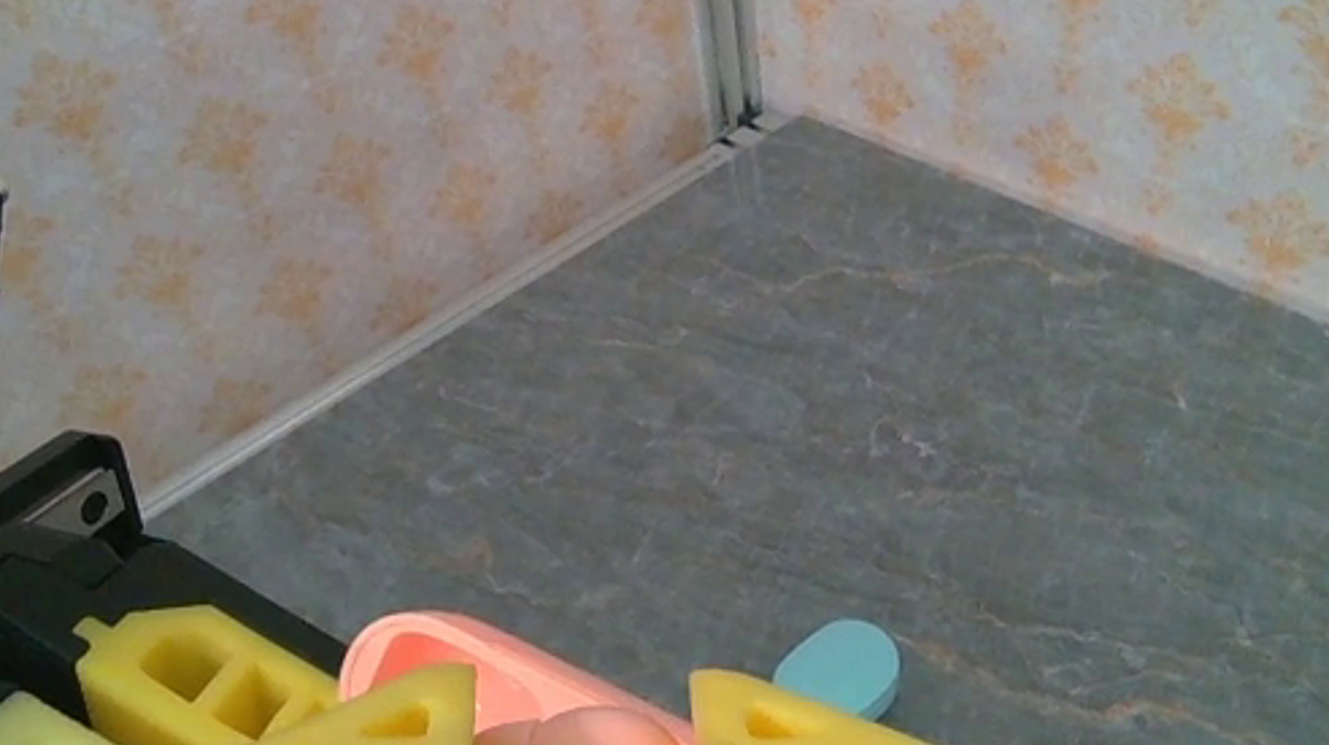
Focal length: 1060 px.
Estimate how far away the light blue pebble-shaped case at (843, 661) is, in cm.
44.2
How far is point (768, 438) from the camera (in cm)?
59.4
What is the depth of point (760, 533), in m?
0.546
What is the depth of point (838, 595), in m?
0.509
